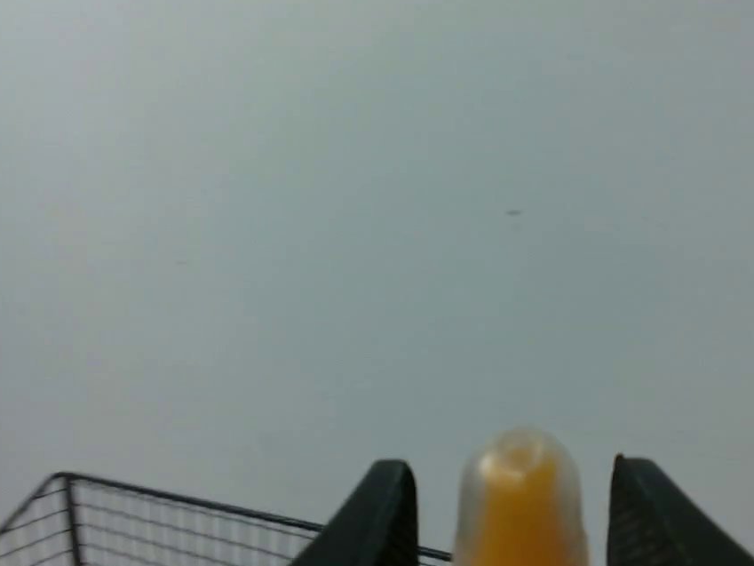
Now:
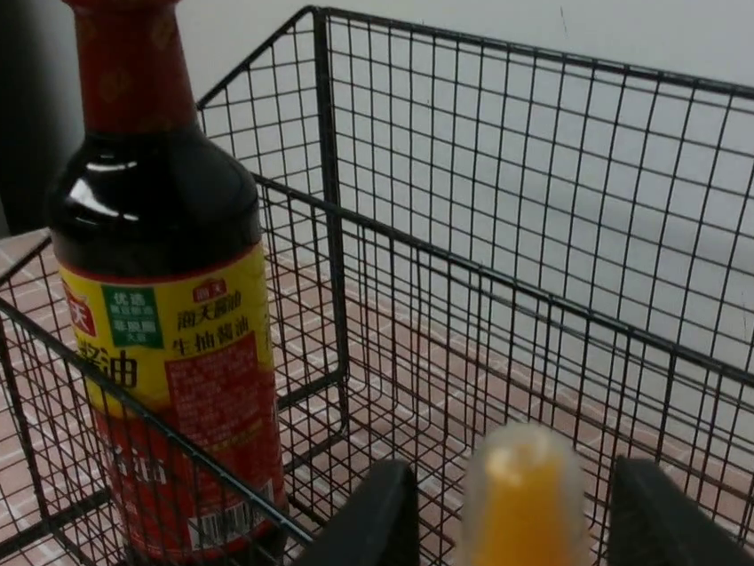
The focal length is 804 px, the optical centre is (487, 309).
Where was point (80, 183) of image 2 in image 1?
out of view
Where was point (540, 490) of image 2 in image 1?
moved
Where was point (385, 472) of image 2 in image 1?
on the gripper
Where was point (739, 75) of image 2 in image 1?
hidden
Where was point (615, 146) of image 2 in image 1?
hidden
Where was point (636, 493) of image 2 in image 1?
on the gripper
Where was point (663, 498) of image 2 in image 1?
on the gripper
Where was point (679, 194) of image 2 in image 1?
out of view
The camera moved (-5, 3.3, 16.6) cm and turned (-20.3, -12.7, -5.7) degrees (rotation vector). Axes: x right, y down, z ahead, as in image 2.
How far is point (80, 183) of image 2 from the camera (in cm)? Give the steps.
In image 1: out of view, so can't triangulate
Estimated depth: about 24.8 cm
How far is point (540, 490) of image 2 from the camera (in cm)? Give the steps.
In image 1: it moved, so can't triangulate
Estimated depth: about 9.5 cm
